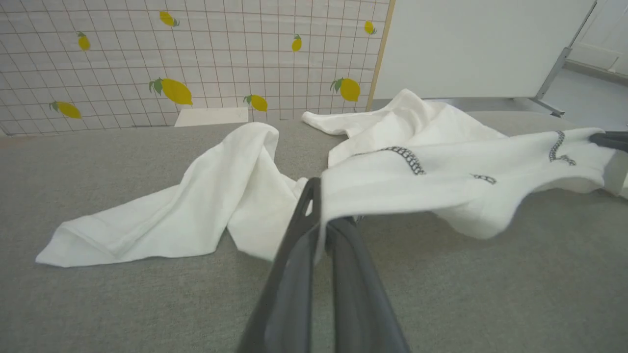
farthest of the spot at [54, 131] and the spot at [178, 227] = spot at [54, 131]
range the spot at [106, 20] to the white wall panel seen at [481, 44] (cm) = 143
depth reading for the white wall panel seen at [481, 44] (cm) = 109
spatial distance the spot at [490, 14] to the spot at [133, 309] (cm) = 145
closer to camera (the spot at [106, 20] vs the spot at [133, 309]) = spot at [133, 309]
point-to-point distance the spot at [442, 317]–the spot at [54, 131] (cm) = 116
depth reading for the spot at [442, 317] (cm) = 17
